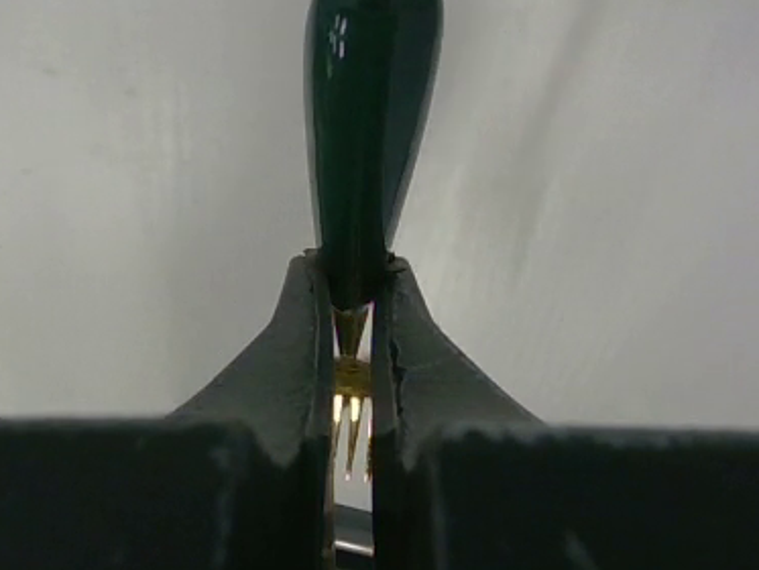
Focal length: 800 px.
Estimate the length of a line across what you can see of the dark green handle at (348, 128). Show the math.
Real size ~ 1.4 cm
Opposite edges: (308, 128), (422, 128)
Size in pixels = 422 - 308 = 114 px
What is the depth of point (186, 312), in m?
0.322
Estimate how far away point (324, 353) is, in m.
0.097
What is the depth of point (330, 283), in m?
0.126
